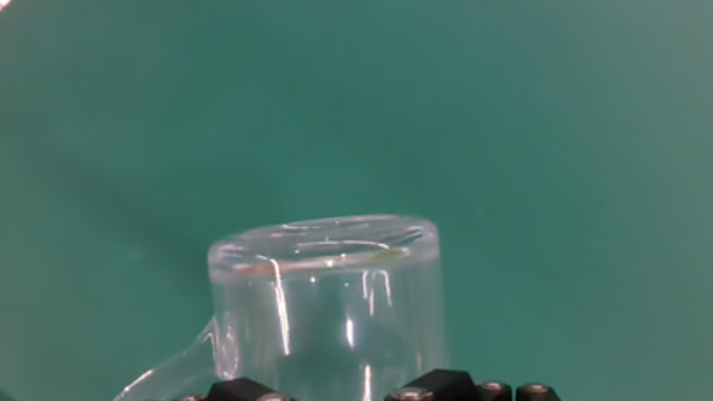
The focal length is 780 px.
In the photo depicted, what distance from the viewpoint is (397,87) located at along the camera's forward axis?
0.457m

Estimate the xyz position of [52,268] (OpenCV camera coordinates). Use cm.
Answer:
(-16.5, 3.7, 42.5)

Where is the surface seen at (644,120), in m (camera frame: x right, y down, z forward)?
(0.171, -0.048, 0.466)

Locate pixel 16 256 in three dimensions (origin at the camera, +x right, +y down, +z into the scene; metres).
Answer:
(-0.184, 0.030, 0.424)

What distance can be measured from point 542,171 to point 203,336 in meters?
0.214

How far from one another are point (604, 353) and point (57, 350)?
0.980 ft

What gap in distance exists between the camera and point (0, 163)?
430 mm

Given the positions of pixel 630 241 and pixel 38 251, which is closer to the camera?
pixel 38 251

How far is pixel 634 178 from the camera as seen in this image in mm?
460

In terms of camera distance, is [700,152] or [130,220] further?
[700,152]

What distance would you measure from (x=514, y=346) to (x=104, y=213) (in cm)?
23.9

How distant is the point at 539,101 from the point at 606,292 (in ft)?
0.386

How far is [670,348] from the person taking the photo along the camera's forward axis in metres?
0.445

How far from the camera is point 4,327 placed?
418mm

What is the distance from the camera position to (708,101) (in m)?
0.472

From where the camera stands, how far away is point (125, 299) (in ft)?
1.397

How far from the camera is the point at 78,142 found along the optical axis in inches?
17.16

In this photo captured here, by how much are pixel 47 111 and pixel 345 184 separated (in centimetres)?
17.2

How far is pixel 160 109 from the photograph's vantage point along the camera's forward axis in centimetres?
44.3

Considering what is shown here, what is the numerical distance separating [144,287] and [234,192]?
7.1 cm

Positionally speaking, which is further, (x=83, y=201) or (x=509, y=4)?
(x=509, y=4)
